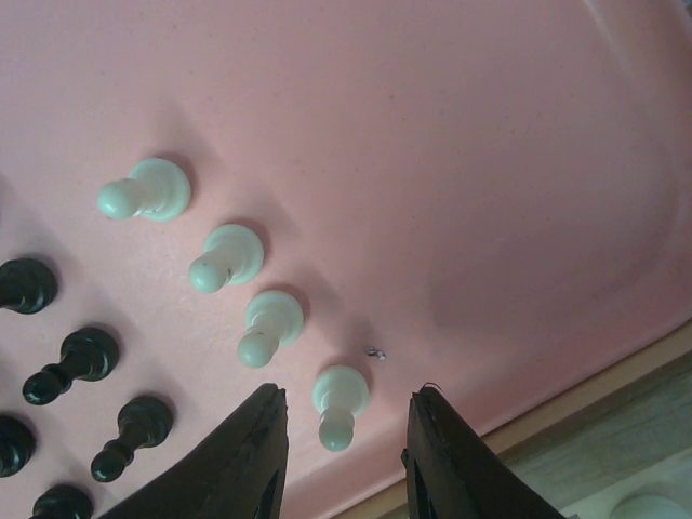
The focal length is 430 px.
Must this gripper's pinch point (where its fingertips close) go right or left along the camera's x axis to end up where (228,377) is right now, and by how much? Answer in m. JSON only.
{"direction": "left", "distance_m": 0.035}

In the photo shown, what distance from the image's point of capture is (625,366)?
97mm

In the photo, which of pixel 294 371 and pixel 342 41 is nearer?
pixel 342 41

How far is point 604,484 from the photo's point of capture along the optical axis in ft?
0.317

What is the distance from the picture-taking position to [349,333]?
0.378ft

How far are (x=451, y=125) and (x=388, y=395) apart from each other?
0.073 metres

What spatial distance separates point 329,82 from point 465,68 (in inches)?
1.23

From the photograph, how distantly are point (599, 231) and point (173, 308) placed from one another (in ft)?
0.370

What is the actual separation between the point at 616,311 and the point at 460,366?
41mm

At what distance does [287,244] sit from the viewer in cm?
11.0

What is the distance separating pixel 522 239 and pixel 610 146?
2.8cm

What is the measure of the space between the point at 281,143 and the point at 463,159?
0.044 m

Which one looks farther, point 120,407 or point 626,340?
point 120,407

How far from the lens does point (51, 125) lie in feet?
0.351

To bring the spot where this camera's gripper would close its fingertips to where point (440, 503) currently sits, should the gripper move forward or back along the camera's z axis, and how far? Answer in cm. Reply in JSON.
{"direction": "back", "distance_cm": 2.7}

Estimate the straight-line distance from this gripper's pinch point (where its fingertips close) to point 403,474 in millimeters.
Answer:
32

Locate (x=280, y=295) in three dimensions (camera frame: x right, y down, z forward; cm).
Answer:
(-1.7, 1.0, 11.1)

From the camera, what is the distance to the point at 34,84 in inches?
4.11

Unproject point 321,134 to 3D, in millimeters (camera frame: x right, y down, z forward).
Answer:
(-6, -30, 102)

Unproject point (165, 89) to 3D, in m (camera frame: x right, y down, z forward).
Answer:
(-0.044, -0.041, 0.102)

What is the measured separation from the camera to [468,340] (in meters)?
0.113

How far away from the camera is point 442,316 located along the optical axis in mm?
112

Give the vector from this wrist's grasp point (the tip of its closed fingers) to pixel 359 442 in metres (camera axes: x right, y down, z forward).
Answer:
(0.003, 0.019, 0.027)

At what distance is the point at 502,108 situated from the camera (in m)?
0.097

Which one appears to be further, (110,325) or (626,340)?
(110,325)
